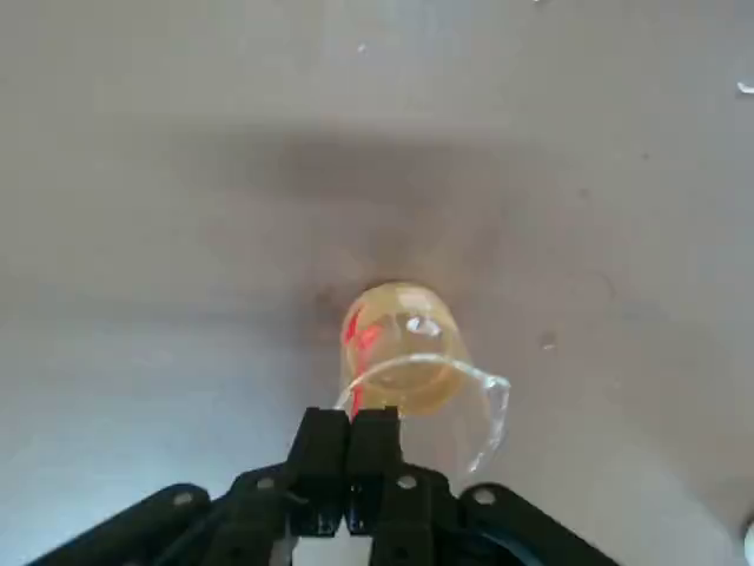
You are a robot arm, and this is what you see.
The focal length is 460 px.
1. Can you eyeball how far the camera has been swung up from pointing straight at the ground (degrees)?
24°
